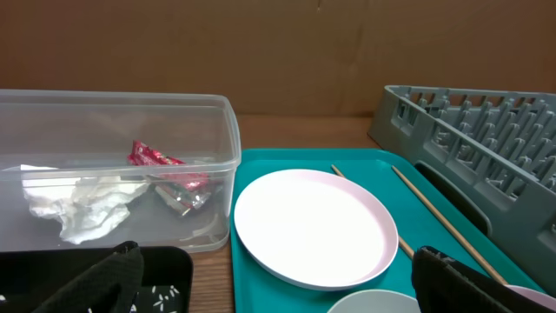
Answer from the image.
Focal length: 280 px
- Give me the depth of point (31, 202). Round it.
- Roughly 22 cm.
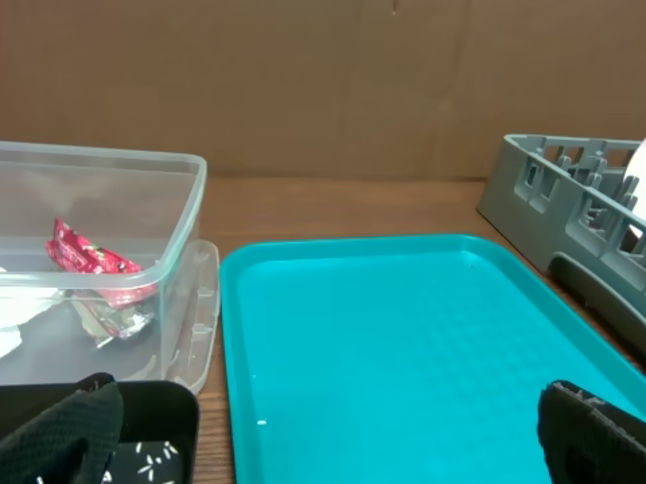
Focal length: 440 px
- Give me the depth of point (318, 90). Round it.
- Roughly 57 cm.
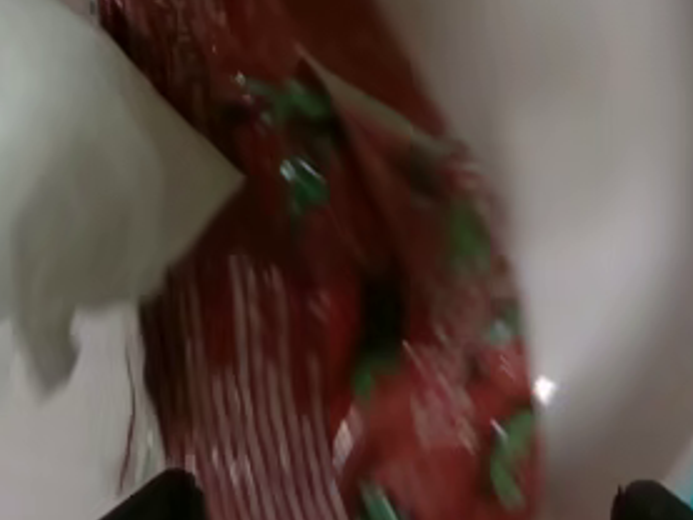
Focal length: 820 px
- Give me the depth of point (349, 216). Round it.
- Roughly 12 cm.
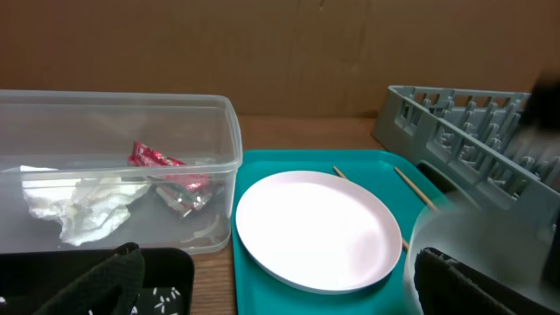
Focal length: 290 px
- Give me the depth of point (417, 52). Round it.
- Roughly 62 cm.
